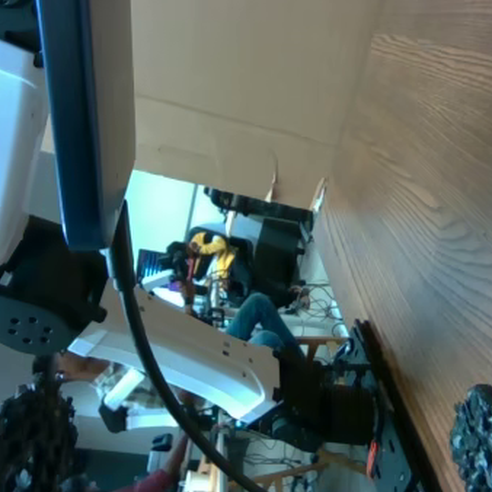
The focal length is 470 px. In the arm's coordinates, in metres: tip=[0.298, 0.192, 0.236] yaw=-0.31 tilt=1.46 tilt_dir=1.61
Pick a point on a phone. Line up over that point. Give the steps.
Phone: at (82, 105)
Going straight down, the gripper lands: right of the image
Error right in the image ≈ 0.035 m, ignoring height (the point only appears left of the landing spot because of the viewpoint)
Error up in the image ≈ 0.034 m
Image right, in the arm's axes = (cos(yaw), sin(yaw)) = (cos(-0.31), sin(-0.31)) = (0.952, -0.305)
Image up, in the arm's axes = (-sin(yaw), cos(yaw)) = (0.305, 0.952)
Move = error right · image right + error up · image up = 0.035 · (0.952, -0.305) + 0.034 · (0.305, 0.952) = (0.044, 0.022) m
Goal = tip + move = (0.298, 0.192) + (0.044, 0.022) = (0.342, 0.214) m
Length of the move = √(0.044² + 0.022²) = 0.049 m
Lined up before the move (within 0.02 m)? 0.049 ≥ 0.02, so no
